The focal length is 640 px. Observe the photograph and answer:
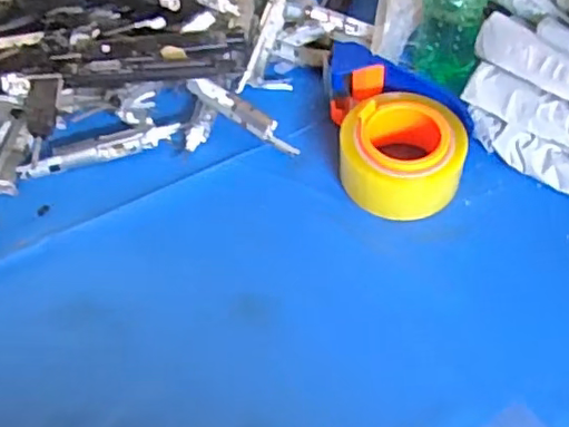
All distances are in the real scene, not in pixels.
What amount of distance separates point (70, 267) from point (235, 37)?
249 mm

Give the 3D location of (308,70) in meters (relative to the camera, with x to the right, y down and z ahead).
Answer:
(0.028, -0.135, 0.634)

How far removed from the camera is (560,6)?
560 millimetres

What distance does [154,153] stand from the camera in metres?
0.577

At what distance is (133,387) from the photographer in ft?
1.470

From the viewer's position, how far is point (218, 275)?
499 mm

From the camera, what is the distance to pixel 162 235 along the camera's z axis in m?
0.522

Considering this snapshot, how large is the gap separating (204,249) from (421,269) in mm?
171

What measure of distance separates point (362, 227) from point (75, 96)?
0.269 meters

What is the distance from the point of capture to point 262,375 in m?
0.450

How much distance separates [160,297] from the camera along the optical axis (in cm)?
48.9

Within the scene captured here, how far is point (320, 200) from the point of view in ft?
1.767

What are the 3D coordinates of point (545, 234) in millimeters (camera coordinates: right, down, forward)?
(218, 18, 505)

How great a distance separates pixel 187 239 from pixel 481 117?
0.274 m

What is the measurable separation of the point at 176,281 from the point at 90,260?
0.225 ft

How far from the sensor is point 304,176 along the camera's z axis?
555 millimetres

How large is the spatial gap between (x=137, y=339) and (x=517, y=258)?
299mm

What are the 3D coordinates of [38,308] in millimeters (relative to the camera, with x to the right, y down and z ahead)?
(-174, 71, 489)
